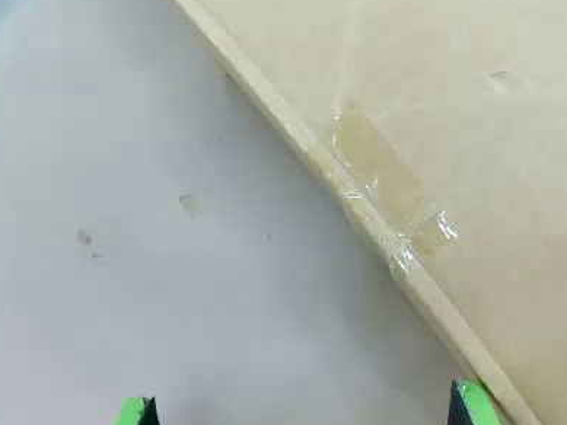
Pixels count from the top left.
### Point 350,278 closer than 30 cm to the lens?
Yep.

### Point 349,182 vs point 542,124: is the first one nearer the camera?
Nope.

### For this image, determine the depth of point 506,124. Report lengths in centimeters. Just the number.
11.5

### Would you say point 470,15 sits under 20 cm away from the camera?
Yep.

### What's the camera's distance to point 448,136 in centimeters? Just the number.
12.4

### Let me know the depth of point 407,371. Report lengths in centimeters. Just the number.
22.7

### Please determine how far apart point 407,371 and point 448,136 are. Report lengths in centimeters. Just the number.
13.8

